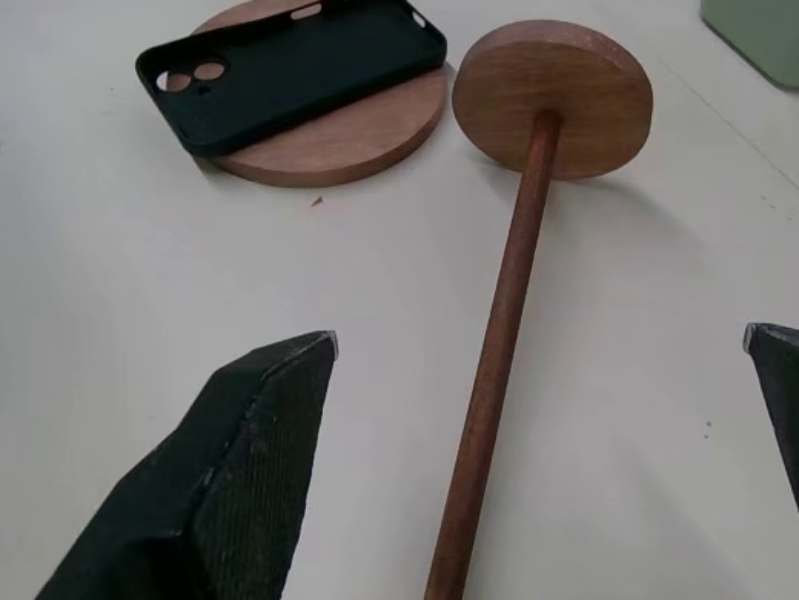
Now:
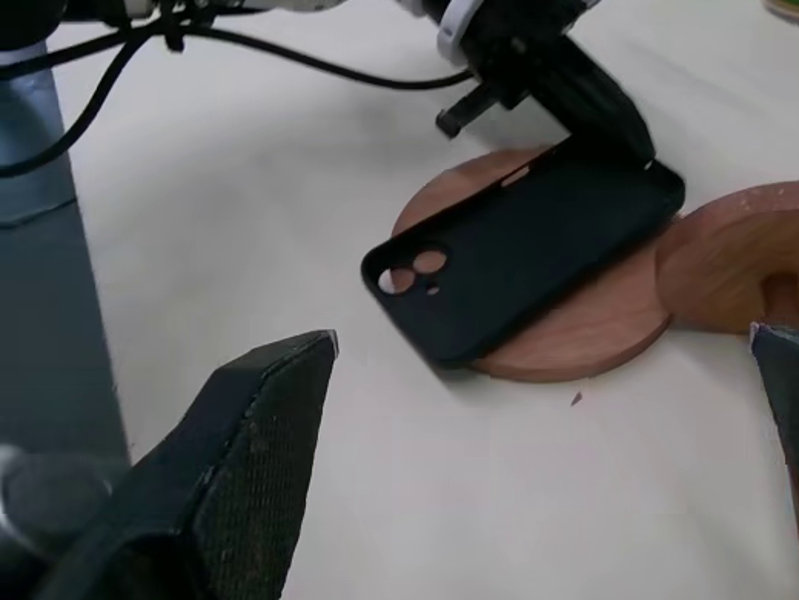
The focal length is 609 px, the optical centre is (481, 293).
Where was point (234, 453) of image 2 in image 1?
on the gripper
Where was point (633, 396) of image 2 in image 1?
[364, 200]
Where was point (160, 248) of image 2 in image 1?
out of view
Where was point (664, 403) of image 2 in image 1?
[388, 208]
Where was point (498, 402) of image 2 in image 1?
[246, 195]
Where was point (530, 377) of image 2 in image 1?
[277, 177]
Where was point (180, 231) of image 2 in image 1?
out of view
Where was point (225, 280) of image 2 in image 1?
[3, 70]
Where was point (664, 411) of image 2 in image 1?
[386, 214]
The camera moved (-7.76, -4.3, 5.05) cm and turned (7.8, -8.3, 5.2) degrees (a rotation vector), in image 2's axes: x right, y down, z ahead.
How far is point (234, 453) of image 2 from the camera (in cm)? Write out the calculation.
Same point in image 1: it moves with the camera, so can't triangulate
Depth by eye ≈ 6.5 cm
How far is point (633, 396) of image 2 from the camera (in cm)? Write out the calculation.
Same point in image 1: (364, 200)
Lens distortion: small
Without the rotation = (364, 200) rotated by (-7.8, 8.3, -5.2) degrees = (450, 291)
Disparity in x = 450 - 633 = -183 px
Pixels from centre = 450 - 481 = -31 px
Depth = (focal length · move right - pixels from centre · move ahead) / disparity = (609 · (-7.76) - (-31) · 5.05) / (-183) = (-4725.84 - (-156.55)) / (-183) = -4569.29 / (-183) = 25.0 cm
